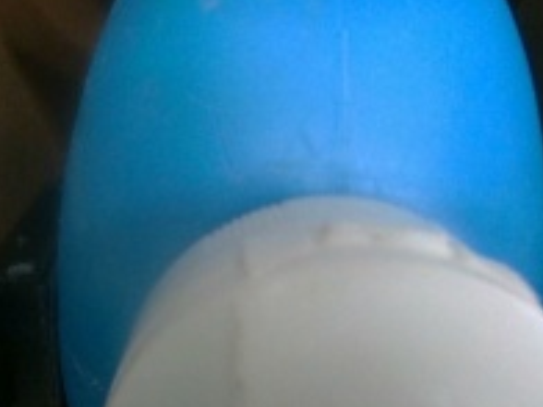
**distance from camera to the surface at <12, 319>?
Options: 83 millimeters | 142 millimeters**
83 millimeters

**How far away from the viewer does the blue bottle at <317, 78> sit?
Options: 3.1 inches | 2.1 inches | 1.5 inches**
3.1 inches

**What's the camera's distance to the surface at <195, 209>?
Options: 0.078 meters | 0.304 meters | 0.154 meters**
0.078 meters

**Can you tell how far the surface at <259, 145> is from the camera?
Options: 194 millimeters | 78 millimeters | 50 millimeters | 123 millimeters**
78 millimeters

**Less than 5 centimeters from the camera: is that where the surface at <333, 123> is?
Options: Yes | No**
No

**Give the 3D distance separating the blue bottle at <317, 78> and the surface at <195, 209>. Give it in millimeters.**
23 millimeters

